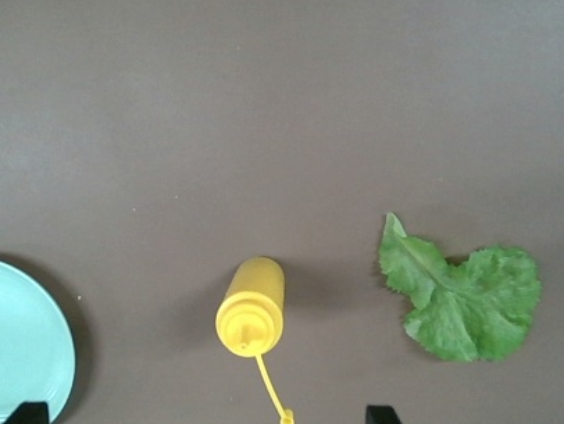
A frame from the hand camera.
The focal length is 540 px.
<question>The yellow squeeze bottle: which way does the leaf have to move to get there, right or left?
a: left
b: right</question>
<answer>a</answer>
<question>Moving 0.2 m along the pointing direction, do the gripper's fingertips undershoot the leaf?
a: Yes
b: No</question>
<answer>a</answer>
